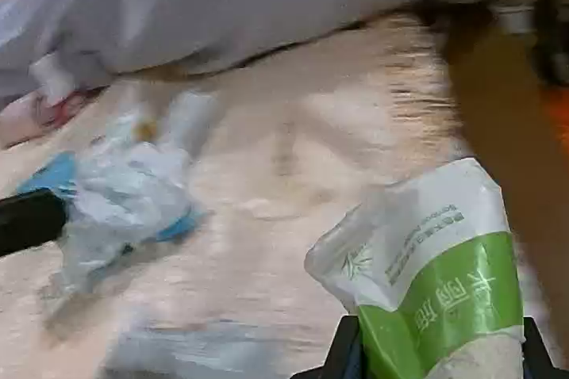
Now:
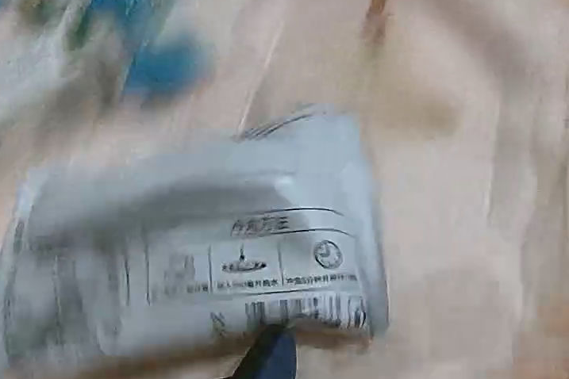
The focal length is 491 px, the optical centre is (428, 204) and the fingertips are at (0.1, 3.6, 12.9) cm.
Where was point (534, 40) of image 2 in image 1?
[368, 131]
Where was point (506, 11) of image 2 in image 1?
[353, 119]
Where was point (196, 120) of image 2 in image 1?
[202, 247]
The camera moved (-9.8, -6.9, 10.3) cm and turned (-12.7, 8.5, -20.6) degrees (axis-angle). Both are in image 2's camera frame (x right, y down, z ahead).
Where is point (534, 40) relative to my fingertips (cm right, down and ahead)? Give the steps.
Match in image 1: (368, 131)
Lens distortion: small
With the camera's turn undone = (368, 131) rotated by (12.7, -8.5, 20.6) degrees = (340, -20)
Shift in x = 340 - 534 = -194 px
Pixels from centre = 340 - 428 = -88 px
Depth = (focal length * move right - pixels from centre * move ahead) / shift = (491 * (-9.8) - (-88) * 10.3) / (-194) = (-4811.8 - (-906.4)) / (-194) = -3905.4 / (-194) = 20.1 cm
Right of the camera ≈ 4.6 cm
Down from the camera ≈ -7.1 cm
From the fingertips = (right, down, depth) - fingertips = (4.6, -7.1, 20.1) - (0.1, 3.6, 12.9) = (4.5, -10.7, 7.2) cm
Between the fingers? no
